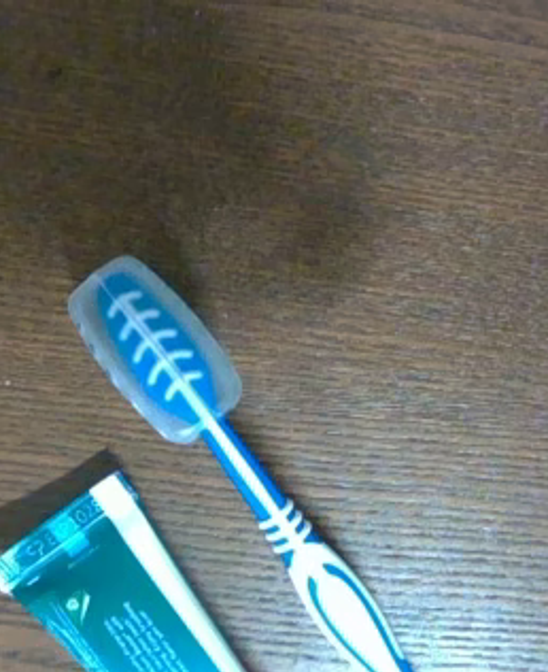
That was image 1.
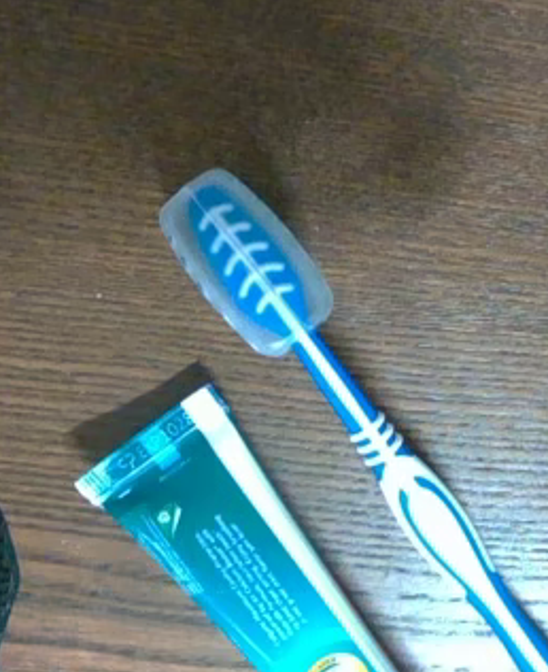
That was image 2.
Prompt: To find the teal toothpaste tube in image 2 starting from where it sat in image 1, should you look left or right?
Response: right

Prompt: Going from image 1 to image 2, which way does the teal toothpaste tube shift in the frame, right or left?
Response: right

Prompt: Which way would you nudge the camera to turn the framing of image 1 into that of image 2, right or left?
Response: left

